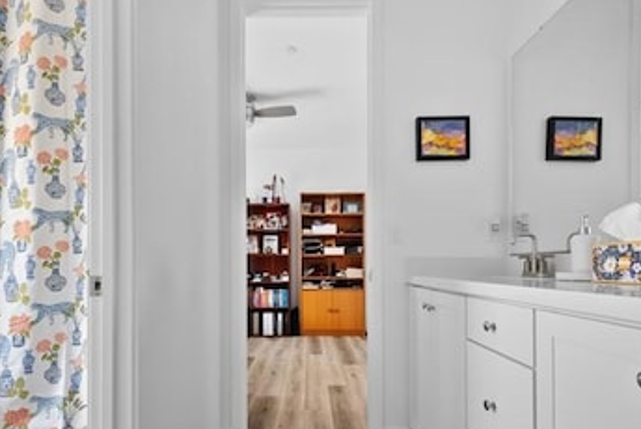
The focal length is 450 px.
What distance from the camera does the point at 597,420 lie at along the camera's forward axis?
86 cm

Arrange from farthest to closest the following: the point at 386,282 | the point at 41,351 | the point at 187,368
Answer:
the point at 386,282 > the point at 187,368 > the point at 41,351

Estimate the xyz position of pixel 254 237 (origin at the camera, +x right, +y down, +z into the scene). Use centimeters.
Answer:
(-94, 36, 622)

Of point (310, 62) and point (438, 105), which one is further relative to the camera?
point (310, 62)

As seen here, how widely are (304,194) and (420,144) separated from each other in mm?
3889

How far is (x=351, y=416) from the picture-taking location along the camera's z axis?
2.62 meters

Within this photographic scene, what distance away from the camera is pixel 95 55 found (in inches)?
47.4

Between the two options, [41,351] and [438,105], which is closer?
[41,351]

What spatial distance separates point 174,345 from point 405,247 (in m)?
1.37

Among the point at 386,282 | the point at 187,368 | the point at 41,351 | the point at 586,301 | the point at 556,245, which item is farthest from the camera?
the point at 386,282

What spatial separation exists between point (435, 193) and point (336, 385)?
5.77 ft

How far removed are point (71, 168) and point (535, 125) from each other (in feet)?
6.50

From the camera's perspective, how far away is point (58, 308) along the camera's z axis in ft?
4.48

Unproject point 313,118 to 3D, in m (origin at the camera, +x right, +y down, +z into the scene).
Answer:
(-0.09, -1.08, 5.36)

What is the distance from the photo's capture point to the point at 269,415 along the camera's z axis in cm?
264

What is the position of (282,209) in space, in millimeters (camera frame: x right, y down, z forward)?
(-559, -23, 6342)

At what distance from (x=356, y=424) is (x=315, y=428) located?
9.6 inches

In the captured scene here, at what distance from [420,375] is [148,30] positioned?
185cm

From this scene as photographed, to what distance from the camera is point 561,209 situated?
1998 millimetres

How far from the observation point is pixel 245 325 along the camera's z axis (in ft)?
7.77

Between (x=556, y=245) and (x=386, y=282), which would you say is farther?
(x=386, y=282)

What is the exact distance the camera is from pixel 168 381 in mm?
1411

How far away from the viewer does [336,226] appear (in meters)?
6.31
